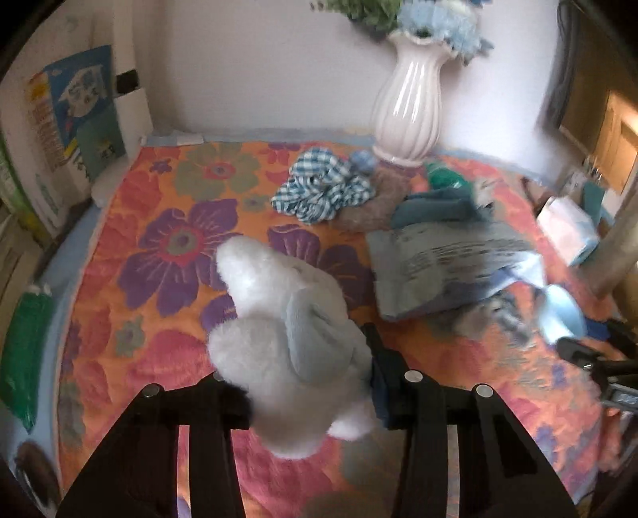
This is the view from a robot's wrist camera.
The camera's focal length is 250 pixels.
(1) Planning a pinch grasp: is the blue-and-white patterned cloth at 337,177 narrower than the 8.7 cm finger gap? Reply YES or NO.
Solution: YES
